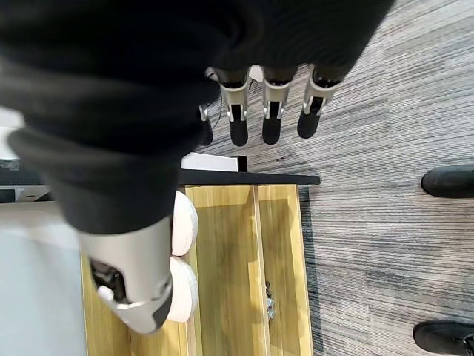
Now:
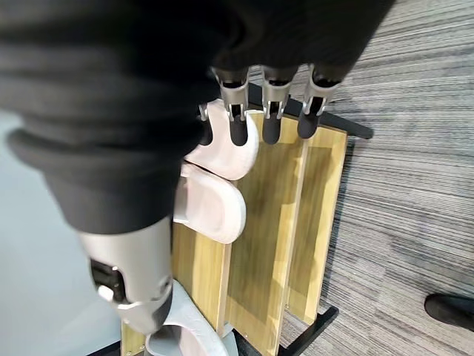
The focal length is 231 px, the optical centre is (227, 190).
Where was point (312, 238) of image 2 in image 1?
[292, 288]
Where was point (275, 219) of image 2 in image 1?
[245, 278]
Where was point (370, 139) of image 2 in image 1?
[320, 184]
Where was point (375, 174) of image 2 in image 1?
[333, 214]
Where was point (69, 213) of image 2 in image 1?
on the gripper
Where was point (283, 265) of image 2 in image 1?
[261, 328]
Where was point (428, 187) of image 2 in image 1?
[379, 218]
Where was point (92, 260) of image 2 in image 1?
on the gripper
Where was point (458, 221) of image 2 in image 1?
[415, 245]
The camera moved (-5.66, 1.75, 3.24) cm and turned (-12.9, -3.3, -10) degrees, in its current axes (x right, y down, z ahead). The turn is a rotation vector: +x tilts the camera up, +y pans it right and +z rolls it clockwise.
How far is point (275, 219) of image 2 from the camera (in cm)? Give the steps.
Match in image 1: (245, 278)
Lens distortion: small
Without the rotation = (245, 278) rotated by (12.9, 3.3, 10) degrees = (247, 226)
Parallax in x = 247 − 275 = -28 px
Pixels from centre = 247 − 227 = 20 px
Depth = (focal length × move right − pixels from centre × move ahead) ÷ parallax = (231 × (-5.66) − 20 × 3.24) ÷ (-28) = (-1307.46 − 64.8) ÷ (-28) = -1372.26 ÷ (-28) = 49.0 cm
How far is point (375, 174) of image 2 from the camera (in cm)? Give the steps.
Match in image 1: (333, 214)
Lens distortion: small
Without the rotation = (333, 214) rotated by (12.9, 3.3, 10) degrees = (347, 182)
Parallax in x = 347 − 375 = -28 px
Pixels from centre = 347 − 227 = 120 px
Depth = (focal length × move right − pixels from centre × move ahead) ÷ parallax = (231 × (-5.66) − 120 × 3.24) ÷ (-28) = (-1307.46 − 388.8) ÷ (-28) = -1696.26 ÷ (-28) = 60.6 cm
